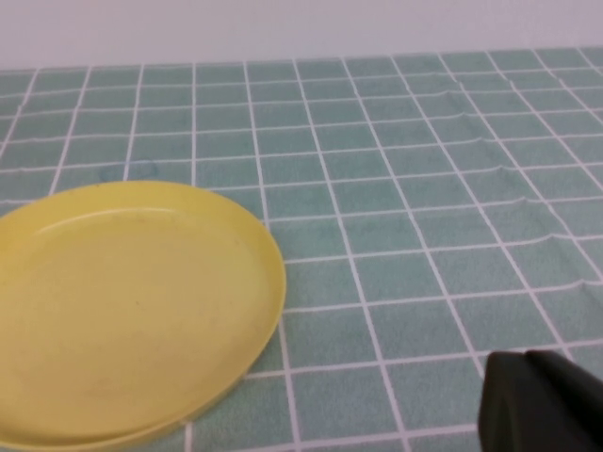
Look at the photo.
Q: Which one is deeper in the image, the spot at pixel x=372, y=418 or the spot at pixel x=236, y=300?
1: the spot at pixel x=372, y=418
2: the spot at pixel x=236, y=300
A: 2
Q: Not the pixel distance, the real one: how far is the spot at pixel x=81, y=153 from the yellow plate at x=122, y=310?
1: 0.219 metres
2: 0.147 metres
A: 2
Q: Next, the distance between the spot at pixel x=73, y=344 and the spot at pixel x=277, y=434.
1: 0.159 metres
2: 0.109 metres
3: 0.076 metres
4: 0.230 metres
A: 2
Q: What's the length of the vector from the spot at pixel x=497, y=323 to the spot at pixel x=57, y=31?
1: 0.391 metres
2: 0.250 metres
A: 1
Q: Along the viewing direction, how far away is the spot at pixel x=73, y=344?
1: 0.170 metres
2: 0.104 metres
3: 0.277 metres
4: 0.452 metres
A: 3
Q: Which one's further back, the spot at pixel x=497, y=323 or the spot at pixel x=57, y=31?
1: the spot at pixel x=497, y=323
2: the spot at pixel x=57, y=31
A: 2
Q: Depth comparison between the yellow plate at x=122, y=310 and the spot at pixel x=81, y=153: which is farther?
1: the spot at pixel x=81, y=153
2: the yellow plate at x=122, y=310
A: 1
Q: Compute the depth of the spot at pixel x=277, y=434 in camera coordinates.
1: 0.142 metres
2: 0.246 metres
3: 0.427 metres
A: 2
